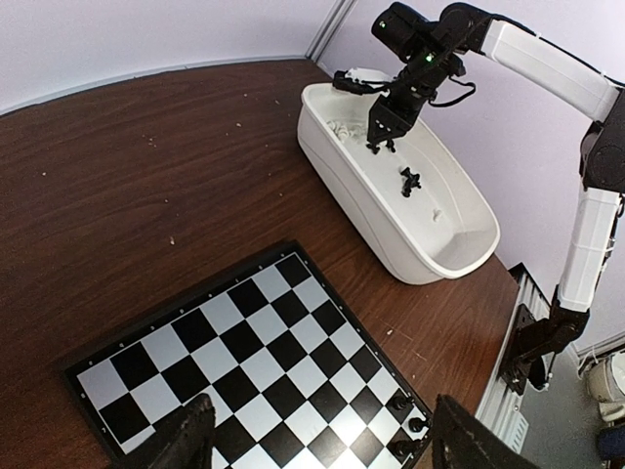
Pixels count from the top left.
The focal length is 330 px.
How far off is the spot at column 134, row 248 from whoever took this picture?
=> 292 mm
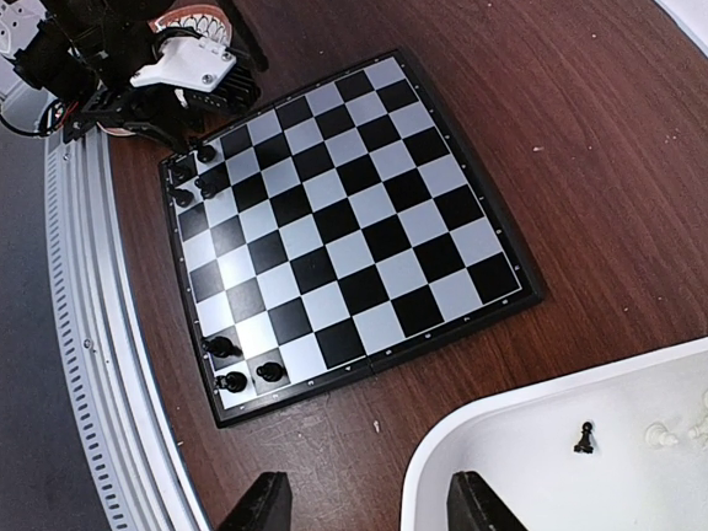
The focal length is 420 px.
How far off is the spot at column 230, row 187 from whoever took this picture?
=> 374 mm
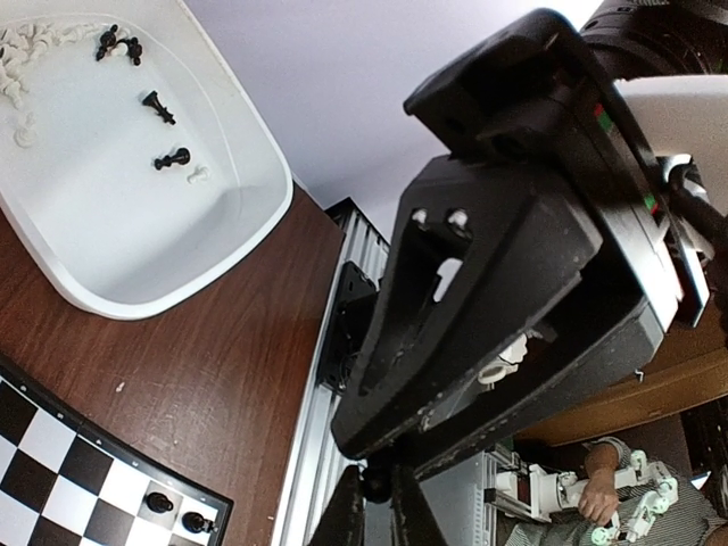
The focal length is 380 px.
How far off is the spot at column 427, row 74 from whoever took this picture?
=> 454 mm
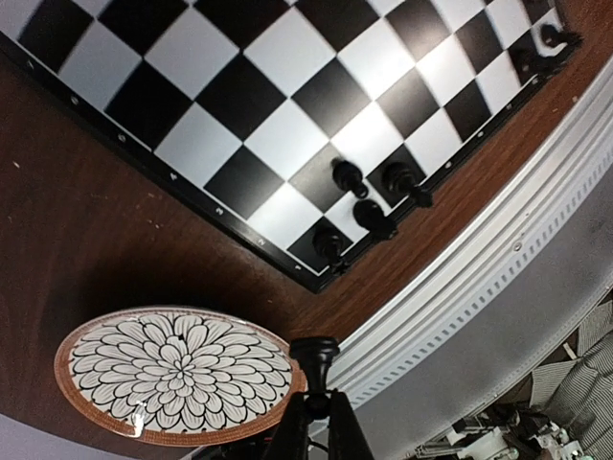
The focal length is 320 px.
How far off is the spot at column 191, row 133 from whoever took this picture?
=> 140 mm
